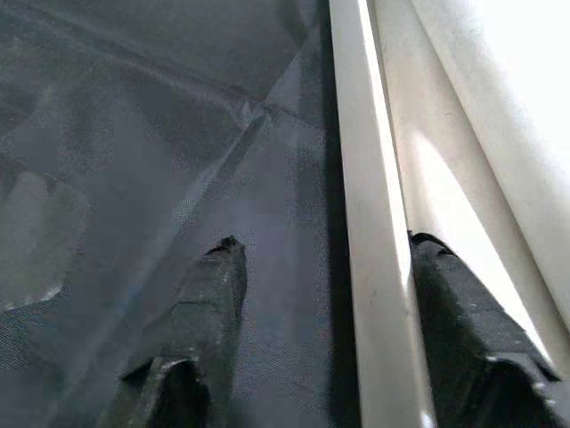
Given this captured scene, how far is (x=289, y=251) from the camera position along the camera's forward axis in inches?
6.42

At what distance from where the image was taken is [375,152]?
109 millimetres

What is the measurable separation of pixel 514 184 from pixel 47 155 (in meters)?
0.195

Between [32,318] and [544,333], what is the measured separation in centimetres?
17.0

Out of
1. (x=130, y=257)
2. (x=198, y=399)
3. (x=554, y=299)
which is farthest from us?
(x=130, y=257)

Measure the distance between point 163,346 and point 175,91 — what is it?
0.172 metres

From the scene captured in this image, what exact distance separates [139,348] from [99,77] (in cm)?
18.4

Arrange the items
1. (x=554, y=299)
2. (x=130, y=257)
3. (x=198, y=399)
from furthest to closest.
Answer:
1. (x=130, y=257)
2. (x=554, y=299)
3. (x=198, y=399)

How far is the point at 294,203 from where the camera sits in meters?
0.176

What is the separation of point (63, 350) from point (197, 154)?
0.339 feet

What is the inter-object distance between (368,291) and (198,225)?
0.093 metres

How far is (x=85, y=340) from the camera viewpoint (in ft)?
0.451

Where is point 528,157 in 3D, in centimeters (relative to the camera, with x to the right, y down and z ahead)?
(6.9, -1.5, 10.2)

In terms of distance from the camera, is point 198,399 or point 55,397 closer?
point 198,399

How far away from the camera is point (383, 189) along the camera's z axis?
10.2 cm

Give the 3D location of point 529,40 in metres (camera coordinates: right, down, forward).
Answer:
(0.076, -0.053, 0.113)

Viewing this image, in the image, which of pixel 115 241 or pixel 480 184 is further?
pixel 115 241

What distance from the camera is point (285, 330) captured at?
0.143 meters

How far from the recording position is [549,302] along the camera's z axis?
0.322 feet

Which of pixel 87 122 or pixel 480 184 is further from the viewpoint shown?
pixel 87 122

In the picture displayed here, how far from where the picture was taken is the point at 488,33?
11.7 centimetres

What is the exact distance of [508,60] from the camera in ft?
0.363

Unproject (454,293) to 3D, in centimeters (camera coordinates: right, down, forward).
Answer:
(3.5, 1.7, 7.5)
